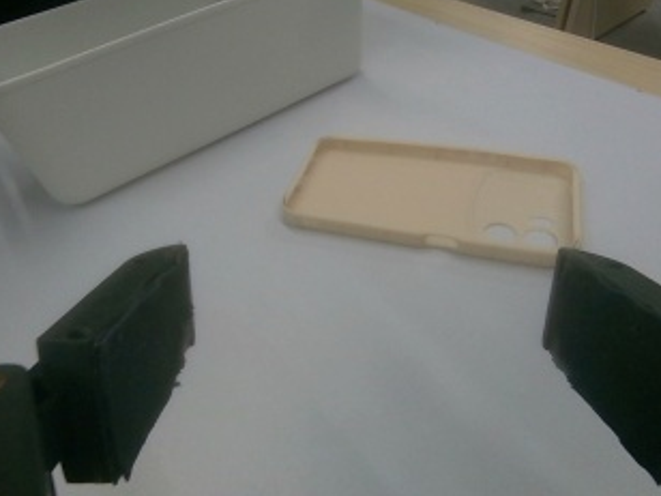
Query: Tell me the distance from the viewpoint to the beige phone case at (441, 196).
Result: 28.6 centimeters
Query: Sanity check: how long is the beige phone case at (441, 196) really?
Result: 17.0 centimeters
